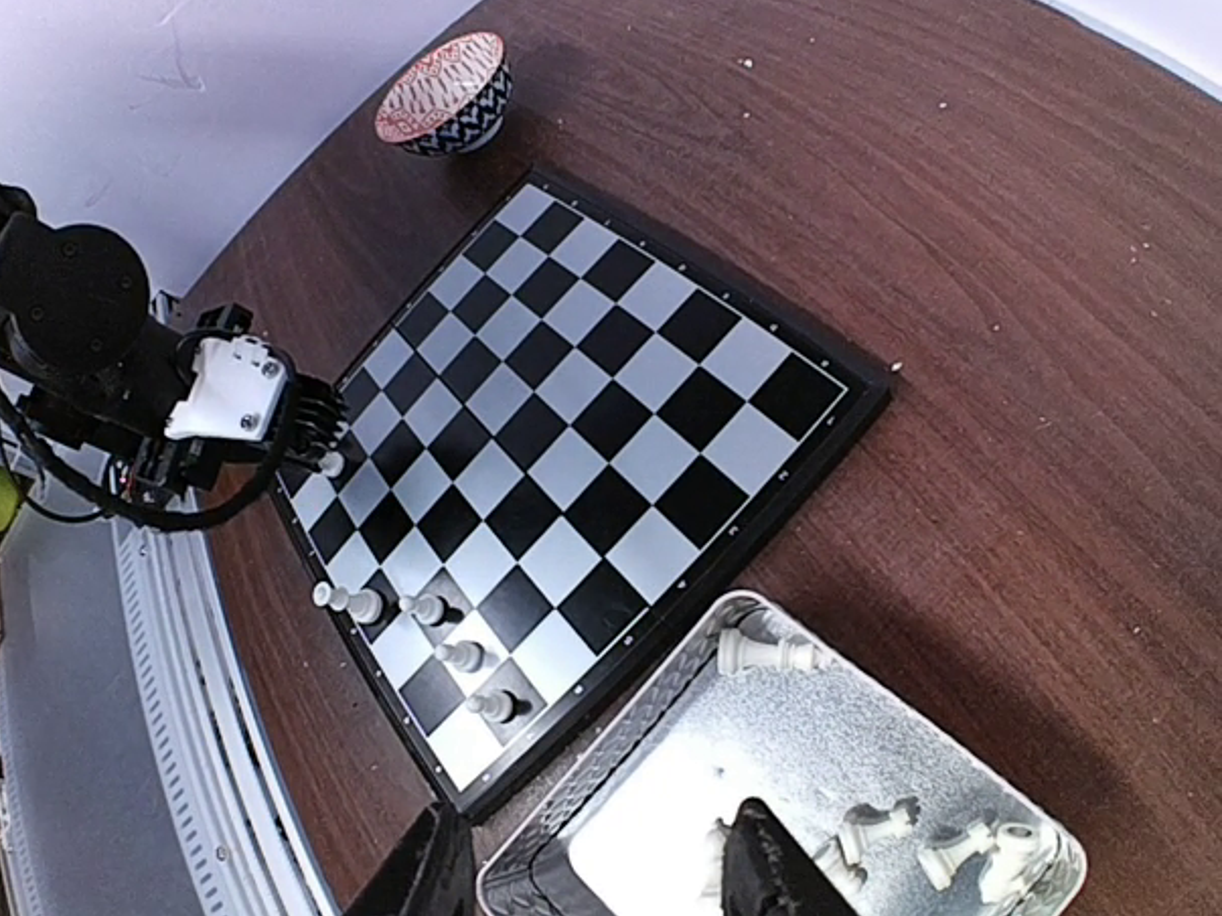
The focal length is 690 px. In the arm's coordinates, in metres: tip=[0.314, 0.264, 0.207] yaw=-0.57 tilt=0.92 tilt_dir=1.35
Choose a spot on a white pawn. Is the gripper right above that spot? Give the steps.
White pawn: at (941, 860)
Spot straight below the gripper: (789, 779)
Error right in the picture ~ 0.059 m
Error up in the picture ~ -0.038 m
Picture right, in the arm's axes = (cos(yaw), sin(yaw)) = (cos(-0.57), sin(-0.57)) = (0.842, -0.540)
Picture up, in the arm's axes = (-sin(yaw), cos(yaw)) = (0.540, 0.842)
Move = error right * picture right + error up * picture up = 0.059 * (0.842, -0.540) + (-0.038) * (0.540, 0.842) = (0.029, -0.064) m
Goal = tip + move = (0.314, 0.264) + (0.029, -0.064) = (0.343, 0.200) m
Length of the move = sqrt(0.029**2 + (-0.064)**2) = 0.070 m
Lined up (within 0.02 m)? 0.070 >= 0.02, so no
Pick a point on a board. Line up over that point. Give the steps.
Board: at (594, 420)
Spot straight below the gripper: (789, 779)
Error right in the picture ~ -0.075 m
Error up in the picture ~ 0.171 m
Picture right, in the arm's axes = (cos(yaw), sin(yaw)) = (cos(-0.57), sin(-0.57)) = (0.842, -0.540)
Picture up, in the arm's axes = (-sin(yaw), cos(yaw)) = (0.540, 0.842)
Move = error right * picture right + error up * picture up = -0.075 * (0.842, -0.540) + 0.171 * (0.540, 0.842) = (0.029, 0.184) m
Goal = tip + move = (0.314, 0.264) + (0.029, 0.184) = (0.343, 0.448) m
Length of the move = sqrt(0.029**2 + 0.184**2) = 0.186 m
Lined up before the move (within 0.02 m)? 0.186 >= 0.02, so no
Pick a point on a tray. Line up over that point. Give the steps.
Tray: at (594, 880)
Spot straight below the gripper: (789, 779)
Error right in the picture ~ -0.088 m
Error up in the picture ~ -0.044 m
Picture right, in the arm's axes = (cos(yaw), sin(yaw)) = (cos(-0.57), sin(-0.57)) = (0.842, -0.540)
Picture up, in the arm's axes = (-sin(yaw), cos(yaw)) = (0.540, 0.842)
Move = error right * picture right + error up * picture up = -0.088 * (0.842, -0.540) + (-0.044) * (0.540, 0.842) = (-0.098, 0.010) m
Goal = tip + move = (0.314, 0.264) + (-0.098, 0.010) = (0.216, 0.274) m
Length of the move = sqrt((-0.098)**2 + 0.010**2) = 0.099 m
Lined up before the move (within 0.02 m)? 0.099 >= 0.02, so no
